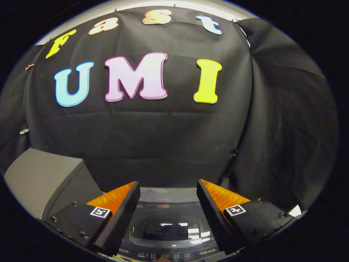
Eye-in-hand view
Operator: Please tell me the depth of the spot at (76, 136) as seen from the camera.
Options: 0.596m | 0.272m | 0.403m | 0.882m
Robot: 0.596m
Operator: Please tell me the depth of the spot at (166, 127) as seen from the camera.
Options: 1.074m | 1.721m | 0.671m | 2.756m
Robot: 0.671m
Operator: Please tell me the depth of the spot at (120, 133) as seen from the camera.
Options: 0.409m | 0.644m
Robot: 0.644m
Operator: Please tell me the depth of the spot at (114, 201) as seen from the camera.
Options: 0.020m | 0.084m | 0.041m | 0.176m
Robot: 0.084m
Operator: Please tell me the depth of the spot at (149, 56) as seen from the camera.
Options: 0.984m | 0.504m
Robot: 0.504m
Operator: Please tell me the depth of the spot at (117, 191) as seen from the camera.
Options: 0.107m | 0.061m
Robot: 0.107m
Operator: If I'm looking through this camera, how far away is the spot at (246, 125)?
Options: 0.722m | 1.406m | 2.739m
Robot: 0.722m
